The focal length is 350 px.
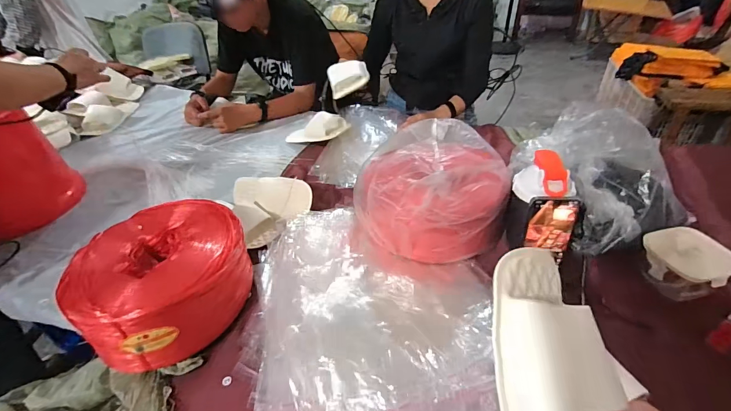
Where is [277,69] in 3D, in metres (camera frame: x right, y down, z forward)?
(-0.385, -0.594, 1.543)

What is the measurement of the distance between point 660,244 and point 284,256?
0.666m

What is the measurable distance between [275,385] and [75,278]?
1.197 ft

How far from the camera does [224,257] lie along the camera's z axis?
1.876 ft

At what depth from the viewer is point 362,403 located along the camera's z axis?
485mm

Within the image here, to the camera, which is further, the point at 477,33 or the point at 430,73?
the point at 430,73

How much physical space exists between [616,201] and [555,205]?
17.2cm

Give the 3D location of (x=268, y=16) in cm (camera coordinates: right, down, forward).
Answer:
(-36.3, -70.8, 132.6)

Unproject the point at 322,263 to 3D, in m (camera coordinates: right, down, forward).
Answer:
(-0.077, 0.105, 0.642)

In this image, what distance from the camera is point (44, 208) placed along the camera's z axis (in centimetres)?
87.3

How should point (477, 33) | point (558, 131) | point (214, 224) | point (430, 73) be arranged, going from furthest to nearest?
point (430, 73)
point (477, 33)
point (558, 131)
point (214, 224)

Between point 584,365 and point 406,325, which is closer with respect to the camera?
point 584,365

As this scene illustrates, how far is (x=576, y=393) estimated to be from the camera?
0.260 meters

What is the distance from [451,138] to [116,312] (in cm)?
70.3

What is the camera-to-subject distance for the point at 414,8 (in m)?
1.233

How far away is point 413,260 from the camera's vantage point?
2.226ft

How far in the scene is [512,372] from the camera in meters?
0.275

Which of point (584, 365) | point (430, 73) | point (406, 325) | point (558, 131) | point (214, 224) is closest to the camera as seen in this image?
point (584, 365)

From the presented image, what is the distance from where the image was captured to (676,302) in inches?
22.90

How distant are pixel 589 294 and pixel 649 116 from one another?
2099 millimetres

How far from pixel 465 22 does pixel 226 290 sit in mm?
1130

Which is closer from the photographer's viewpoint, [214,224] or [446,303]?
[446,303]

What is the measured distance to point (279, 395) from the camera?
487 millimetres
